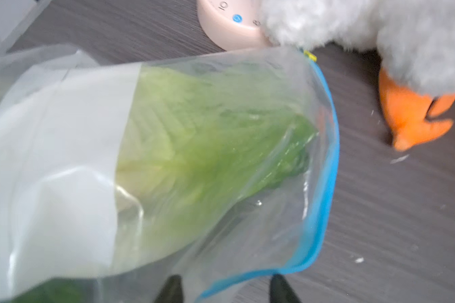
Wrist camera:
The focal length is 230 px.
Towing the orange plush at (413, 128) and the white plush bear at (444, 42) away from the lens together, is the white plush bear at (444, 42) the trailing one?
Yes
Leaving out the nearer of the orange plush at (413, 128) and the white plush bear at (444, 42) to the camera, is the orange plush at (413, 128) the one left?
Yes
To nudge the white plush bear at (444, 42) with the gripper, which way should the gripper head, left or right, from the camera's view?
Right
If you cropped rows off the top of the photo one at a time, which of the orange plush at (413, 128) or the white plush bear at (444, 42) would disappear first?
The white plush bear
